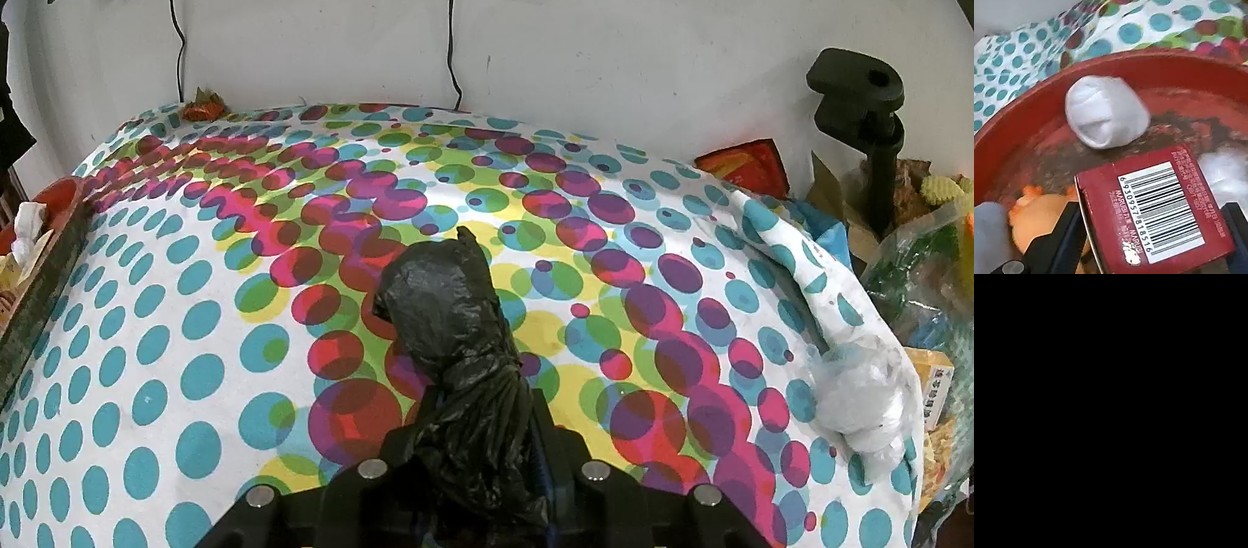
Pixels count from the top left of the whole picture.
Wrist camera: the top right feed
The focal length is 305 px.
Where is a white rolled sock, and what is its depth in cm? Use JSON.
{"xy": [1105, 113], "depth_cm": 21.6}
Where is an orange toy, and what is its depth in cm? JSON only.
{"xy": [1037, 216], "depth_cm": 16.9}
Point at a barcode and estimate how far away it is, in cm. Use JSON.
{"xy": [1154, 219], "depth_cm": 9.9}
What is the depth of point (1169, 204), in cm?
10.3
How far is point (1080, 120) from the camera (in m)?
0.224
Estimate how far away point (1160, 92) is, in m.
0.275
